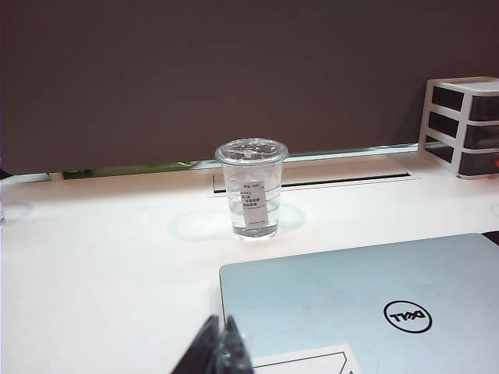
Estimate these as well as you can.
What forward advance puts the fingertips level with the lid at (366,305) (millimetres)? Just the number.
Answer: 171
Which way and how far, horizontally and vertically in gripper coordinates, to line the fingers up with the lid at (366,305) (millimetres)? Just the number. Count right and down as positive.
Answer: (110, 175)
